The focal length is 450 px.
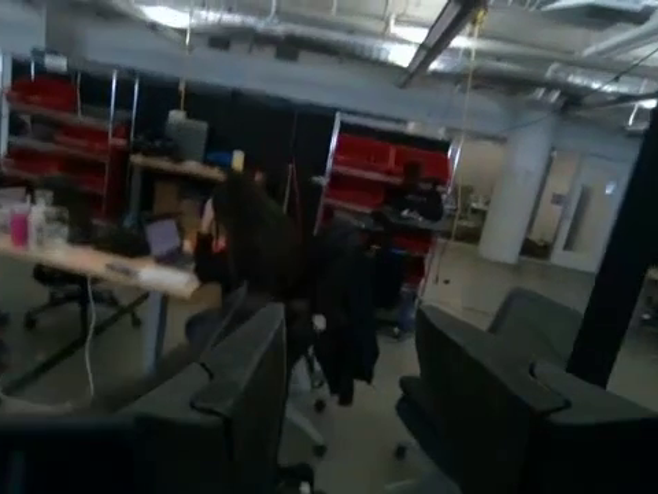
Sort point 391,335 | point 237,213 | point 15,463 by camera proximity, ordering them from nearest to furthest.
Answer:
point 15,463, point 237,213, point 391,335

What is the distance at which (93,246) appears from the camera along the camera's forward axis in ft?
6.590

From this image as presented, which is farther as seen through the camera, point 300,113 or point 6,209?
point 300,113

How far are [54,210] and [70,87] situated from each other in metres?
2.646

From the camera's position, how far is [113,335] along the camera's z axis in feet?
9.276

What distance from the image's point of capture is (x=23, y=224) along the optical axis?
1834 mm

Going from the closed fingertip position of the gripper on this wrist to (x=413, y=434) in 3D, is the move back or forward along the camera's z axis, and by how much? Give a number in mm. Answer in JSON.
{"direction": "forward", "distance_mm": 1767}

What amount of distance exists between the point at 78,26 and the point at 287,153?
268.4 centimetres

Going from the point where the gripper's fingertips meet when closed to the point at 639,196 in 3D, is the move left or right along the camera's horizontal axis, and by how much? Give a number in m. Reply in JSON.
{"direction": "right", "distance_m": 0.338}

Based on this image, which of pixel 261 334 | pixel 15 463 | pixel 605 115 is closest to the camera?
pixel 15 463

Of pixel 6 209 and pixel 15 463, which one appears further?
pixel 6 209

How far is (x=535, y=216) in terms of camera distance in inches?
201.02

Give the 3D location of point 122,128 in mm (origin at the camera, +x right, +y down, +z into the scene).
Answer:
(-1966, -1129, 4148)

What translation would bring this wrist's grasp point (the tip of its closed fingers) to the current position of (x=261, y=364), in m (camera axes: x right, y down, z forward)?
(-0.017, 0.000, -0.036)

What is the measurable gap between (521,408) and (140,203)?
444.1 cm

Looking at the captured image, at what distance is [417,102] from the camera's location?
469.8 cm

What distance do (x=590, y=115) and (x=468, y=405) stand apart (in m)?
5.825

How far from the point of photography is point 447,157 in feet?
13.074

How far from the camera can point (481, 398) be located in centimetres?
7.5

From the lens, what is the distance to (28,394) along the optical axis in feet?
6.994

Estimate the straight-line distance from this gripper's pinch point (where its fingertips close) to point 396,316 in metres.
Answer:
3.842

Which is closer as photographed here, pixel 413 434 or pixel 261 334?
pixel 261 334

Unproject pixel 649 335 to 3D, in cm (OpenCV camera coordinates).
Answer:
(372.6, 103.1, 524.8)

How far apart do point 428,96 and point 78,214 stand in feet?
12.136

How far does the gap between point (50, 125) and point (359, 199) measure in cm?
299.4

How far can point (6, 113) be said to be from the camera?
13.293 feet

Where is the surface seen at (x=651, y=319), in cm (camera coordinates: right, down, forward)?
(392.2, 87.7, 548.2)
